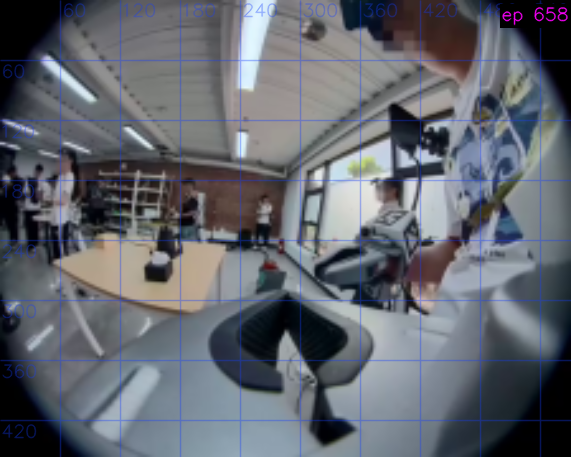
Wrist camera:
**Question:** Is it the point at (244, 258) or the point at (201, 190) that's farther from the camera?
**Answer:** The point at (201, 190)

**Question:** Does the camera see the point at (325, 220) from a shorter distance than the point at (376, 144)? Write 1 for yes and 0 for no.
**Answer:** 0

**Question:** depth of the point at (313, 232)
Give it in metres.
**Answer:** 3.37 meters

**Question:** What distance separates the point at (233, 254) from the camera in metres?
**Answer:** 3.36 meters

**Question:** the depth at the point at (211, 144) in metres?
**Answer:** 3.12 meters

